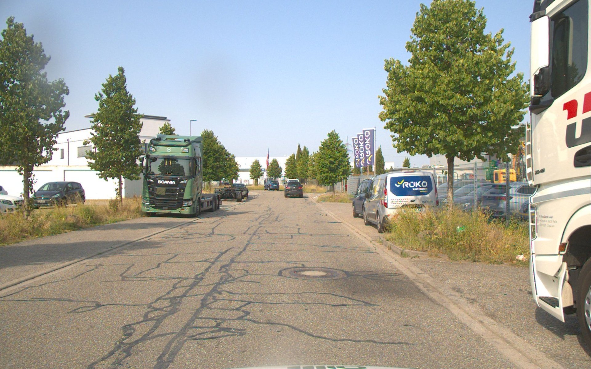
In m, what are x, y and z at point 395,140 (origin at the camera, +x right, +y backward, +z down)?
(2.20, -11.52, -0.90)

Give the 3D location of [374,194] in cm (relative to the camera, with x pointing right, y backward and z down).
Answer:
(218, -1463, 36)

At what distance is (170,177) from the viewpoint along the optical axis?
2315cm

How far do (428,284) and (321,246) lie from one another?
4.76 metres

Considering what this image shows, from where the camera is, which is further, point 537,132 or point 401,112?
point 401,112

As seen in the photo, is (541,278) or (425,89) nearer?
(541,278)

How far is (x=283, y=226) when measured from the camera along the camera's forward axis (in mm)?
17905

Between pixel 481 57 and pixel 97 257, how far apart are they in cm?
895

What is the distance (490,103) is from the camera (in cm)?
967

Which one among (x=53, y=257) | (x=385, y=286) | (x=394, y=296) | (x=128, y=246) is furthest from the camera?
(x=128, y=246)

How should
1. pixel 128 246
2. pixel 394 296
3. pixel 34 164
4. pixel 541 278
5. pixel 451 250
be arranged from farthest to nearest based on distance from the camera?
1. pixel 34 164
2. pixel 128 246
3. pixel 451 250
4. pixel 394 296
5. pixel 541 278

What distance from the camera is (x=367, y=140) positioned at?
43.3 m

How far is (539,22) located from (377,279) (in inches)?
181

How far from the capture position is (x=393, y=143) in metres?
11.4

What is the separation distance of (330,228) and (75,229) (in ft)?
27.8

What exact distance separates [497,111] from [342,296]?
215 inches

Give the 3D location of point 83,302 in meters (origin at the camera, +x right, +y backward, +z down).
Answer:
(-2.86, -6.55, 1.52)

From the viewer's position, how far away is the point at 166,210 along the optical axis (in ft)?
75.6

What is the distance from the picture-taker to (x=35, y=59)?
47.3 feet

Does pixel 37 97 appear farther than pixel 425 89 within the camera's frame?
Yes

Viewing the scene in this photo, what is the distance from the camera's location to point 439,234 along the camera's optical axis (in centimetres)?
1011

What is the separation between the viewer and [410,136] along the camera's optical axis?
11118 mm

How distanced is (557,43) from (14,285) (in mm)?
8050
